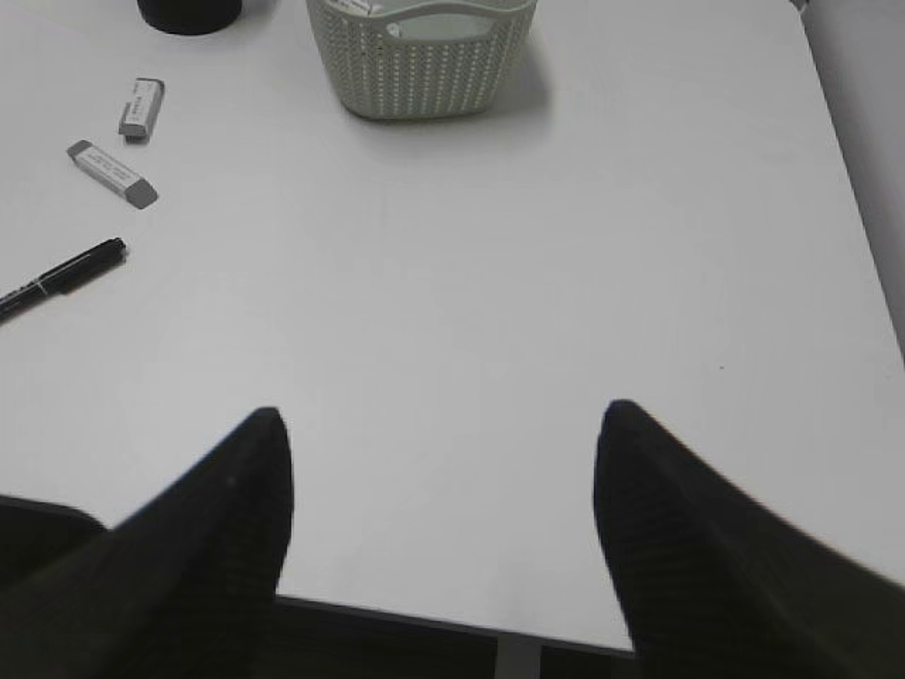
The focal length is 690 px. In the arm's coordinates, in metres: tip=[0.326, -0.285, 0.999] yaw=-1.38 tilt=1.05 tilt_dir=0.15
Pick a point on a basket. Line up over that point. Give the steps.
Basket: at (403, 60)
Going straight down, the gripper lands at: (411, 671)
Offset right in the picture ≈ -0.011 m
Offset up in the picture ≈ 0.338 m
Picture right, in the arm's axes = (cos(yaw), sin(yaw)) = (cos(-1.38), sin(-1.38)) = (0.190, -0.982)
Picture up, in the arm's axes = (-sin(yaw), cos(yaw)) = (0.982, 0.190)
Move = offset right · picture right + offset up · picture up = -0.011 · (0.190, -0.982) + 0.338 · (0.982, 0.190) = (0.330, 0.075) m
Target = tip + move = (0.326, -0.285) + (0.330, 0.075) = (0.656, -0.210) m
Length of the move = √(0.330² + 0.075²) = 0.338 m
Lined up already (within 0.02 m)? 0.338 ≥ 0.02, so no
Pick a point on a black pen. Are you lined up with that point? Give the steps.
Black pen: at (105, 255)
Going straight down, the gripper lands at: (411, 671)
Offset right in the picture ≈ -0.177 m
Offset up in the picture ≈ 0.212 m
Picture right, in the arm's axes = (cos(yaw), sin(yaw)) = (cos(-1.38), sin(-1.38)) = (0.190, -0.982)
Picture up, in the arm's axes = (-sin(yaw), cos(yaw)) = (0.982, 0.190)
Move = offset right · picture right + offset up · picture up = -0.177 · (0.190, -0.982) + 0.212 · (0.982, 0.190) = (0.175, 0.214) m
Target = tip + move = (0.326, -0.285) + (0.175, 0.214) = (0.501, -0.071) m
Length of the move = √(0.175² + 0.214²) = 0.276 m
Lined up (within 0.02 m)? 0.276 ≥ 0.02, so no
